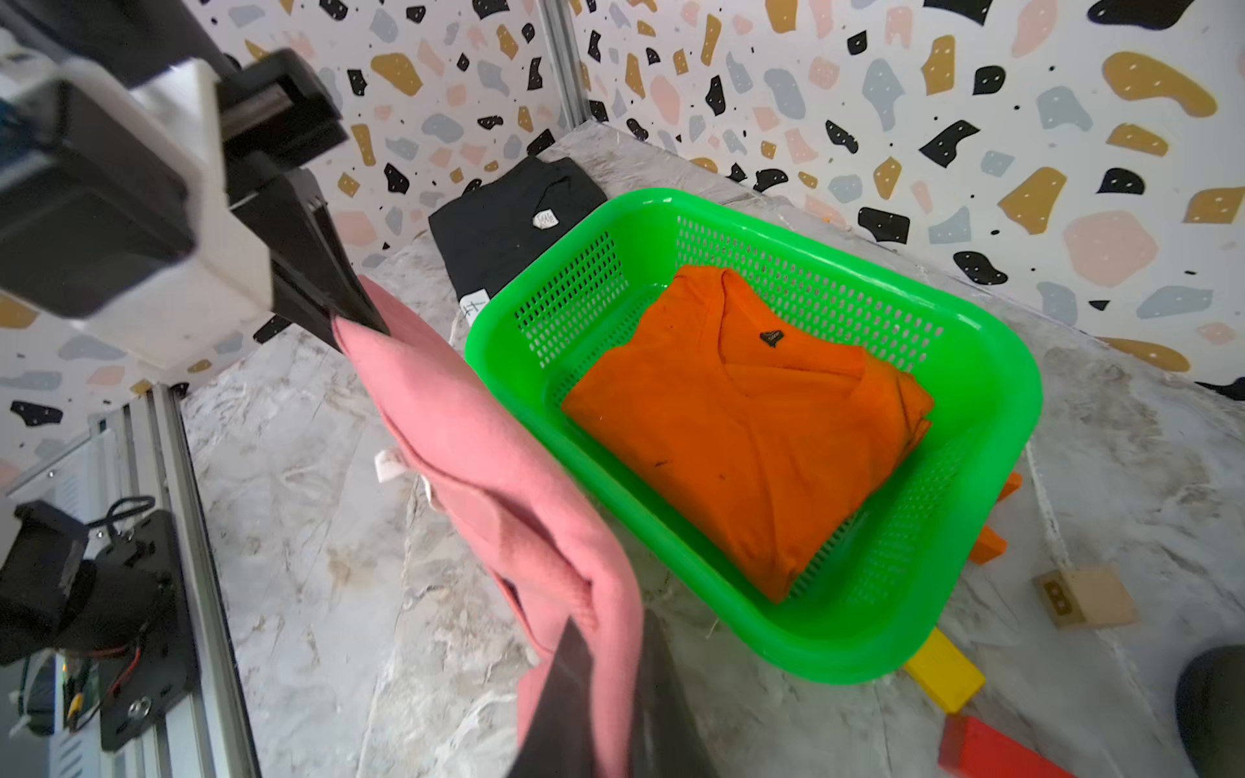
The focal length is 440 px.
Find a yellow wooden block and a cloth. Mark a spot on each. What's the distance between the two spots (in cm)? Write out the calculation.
Yellow wooden block: at (940, 668), depth ≈ 26.9 cm
Cloth: at (762, 423), depth ≈ 34.9 cm
Difference in the image plane ≈ 15.9 cm
Depth difference = 34.9 - 26.9 = 8.0 cm
Total distance = sqrt(difference in the image plane^2 + depth difference^2) = sqrt(15.9^2 + 8.0^2) = 17.8 cm
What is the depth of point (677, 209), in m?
0.431
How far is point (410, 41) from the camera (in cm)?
57.1
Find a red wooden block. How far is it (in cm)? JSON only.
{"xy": [979, 752], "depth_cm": 23.7}
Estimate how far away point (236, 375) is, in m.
0.561
